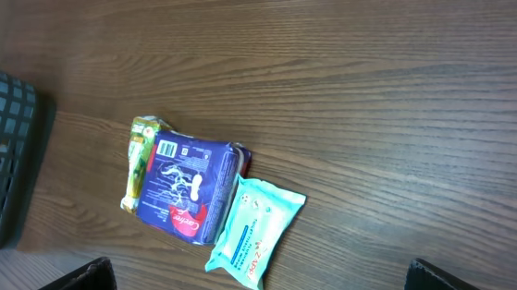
If the picture were flipped upside down, would the pale green plastic pouch be above the barcode?
yes
With x increasing rightward in the image, would sorting the list [the barcode, the pale green plastic pouch] by ascending x leave it unchanged?
yes
On the horizontal interval spanning the centers of the pale green plastic pouch and the barcode, which end, right or left, is the pale green plastic pouch at?
right
